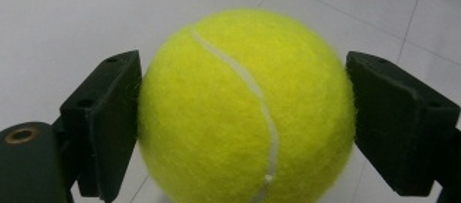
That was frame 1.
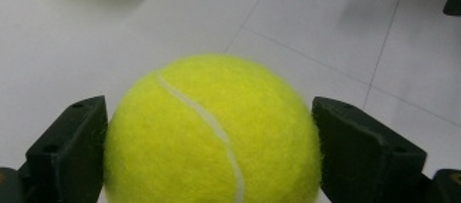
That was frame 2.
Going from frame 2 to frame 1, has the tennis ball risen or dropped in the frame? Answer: risen
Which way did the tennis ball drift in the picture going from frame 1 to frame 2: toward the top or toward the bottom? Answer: toward the bottom
